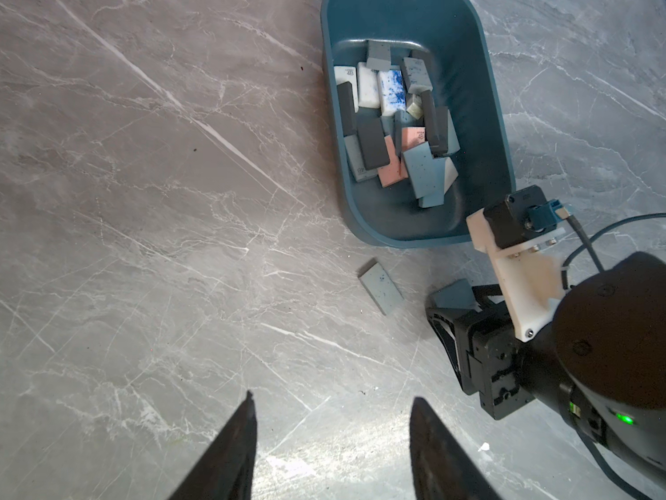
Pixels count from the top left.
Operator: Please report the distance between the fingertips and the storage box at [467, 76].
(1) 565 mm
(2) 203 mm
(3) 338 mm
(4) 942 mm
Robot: 3
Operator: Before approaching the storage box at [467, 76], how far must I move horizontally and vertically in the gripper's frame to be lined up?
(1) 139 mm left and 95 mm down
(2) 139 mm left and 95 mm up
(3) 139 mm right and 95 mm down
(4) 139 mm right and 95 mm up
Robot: 4
